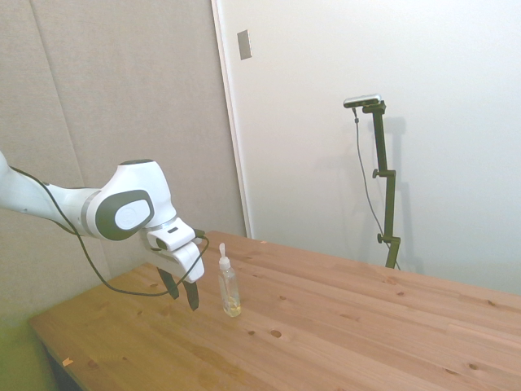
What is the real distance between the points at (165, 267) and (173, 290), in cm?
9.8
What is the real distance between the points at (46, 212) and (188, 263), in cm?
27.0
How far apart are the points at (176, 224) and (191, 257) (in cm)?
7.8
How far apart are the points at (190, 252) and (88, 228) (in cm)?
18.8
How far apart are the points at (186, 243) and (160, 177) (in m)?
0.14
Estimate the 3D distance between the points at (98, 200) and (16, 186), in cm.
12.1
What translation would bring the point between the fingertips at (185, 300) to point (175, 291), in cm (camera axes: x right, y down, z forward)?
-2.9, -1.6, 2.5
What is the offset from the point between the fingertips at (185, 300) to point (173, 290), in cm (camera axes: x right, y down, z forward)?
-3.3, -1.9, 2.1
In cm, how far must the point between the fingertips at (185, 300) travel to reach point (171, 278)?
6.2
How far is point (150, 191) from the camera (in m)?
0.63
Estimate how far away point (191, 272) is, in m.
0.65
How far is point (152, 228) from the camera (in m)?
0.65
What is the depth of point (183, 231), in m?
0.66
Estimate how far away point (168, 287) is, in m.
0.78
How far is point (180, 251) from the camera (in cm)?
64.0
